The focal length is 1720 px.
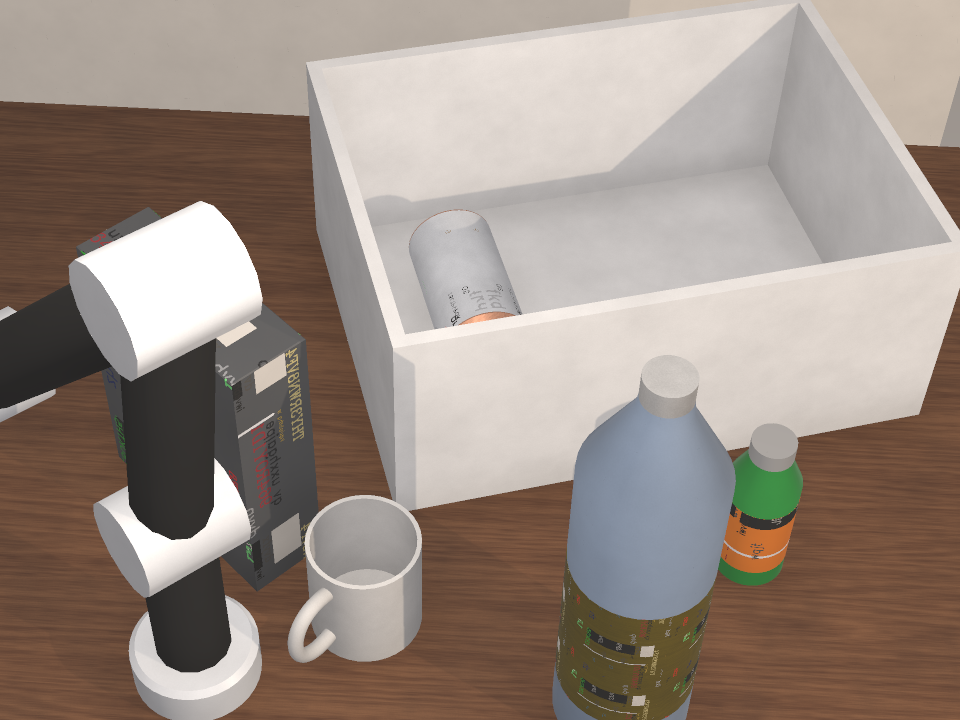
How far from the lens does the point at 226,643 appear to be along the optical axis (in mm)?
1080

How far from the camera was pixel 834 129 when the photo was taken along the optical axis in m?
1.320

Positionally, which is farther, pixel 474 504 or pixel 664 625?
pixel 474 504

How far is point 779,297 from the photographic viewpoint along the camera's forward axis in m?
1.143

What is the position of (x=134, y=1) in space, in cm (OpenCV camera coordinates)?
(-31.8, -33.0, 157.7)

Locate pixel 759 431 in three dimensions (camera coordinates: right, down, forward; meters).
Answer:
(0.180, 0.046, 1.103)

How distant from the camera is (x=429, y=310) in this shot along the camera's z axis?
1.293 metres

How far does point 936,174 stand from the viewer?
1469mm

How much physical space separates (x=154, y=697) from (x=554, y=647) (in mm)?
261

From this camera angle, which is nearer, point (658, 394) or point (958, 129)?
point (658, 394)

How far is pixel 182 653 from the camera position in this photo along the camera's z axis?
106.0cm

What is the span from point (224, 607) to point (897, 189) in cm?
56.1

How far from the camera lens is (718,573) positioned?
3.871ft

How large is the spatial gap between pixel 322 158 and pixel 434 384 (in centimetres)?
24.8

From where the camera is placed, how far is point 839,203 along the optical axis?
4.379 feet

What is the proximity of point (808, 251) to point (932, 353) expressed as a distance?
0.193 metres

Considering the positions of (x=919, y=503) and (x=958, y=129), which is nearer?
(x=919, y=503)
